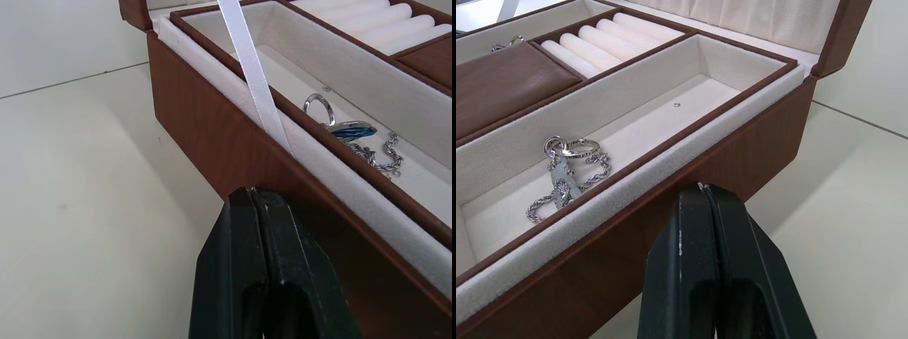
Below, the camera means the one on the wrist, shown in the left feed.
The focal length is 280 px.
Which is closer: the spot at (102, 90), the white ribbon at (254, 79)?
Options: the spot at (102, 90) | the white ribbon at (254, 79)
the white ribbon at (254, 79)
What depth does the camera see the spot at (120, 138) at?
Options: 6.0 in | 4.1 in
6.0 in
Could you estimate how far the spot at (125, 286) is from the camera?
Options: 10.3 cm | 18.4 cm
10.3 cm
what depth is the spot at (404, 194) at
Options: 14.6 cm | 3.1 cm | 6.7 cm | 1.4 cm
6.7 cm
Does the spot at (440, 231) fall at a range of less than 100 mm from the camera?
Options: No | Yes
Yes
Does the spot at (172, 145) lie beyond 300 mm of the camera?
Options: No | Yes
No
